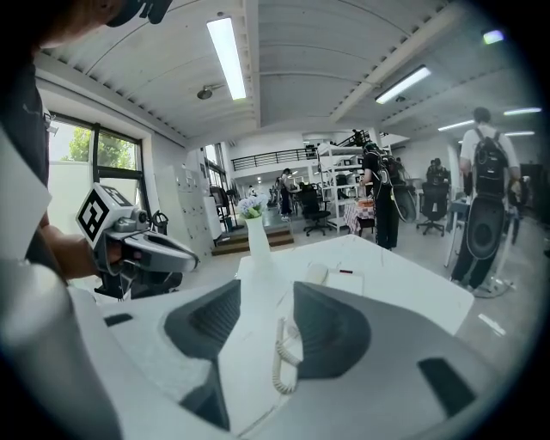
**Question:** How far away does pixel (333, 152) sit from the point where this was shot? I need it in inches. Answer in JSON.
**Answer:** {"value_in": 104}

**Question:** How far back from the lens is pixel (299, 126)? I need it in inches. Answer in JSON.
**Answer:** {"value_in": 109}

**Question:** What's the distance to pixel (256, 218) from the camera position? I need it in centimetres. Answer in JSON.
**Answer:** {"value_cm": 53}

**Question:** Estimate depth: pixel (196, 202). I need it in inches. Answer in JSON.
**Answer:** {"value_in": 94}

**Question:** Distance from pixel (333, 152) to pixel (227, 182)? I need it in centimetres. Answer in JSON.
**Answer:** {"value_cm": 324}

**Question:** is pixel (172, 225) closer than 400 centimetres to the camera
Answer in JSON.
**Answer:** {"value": true}

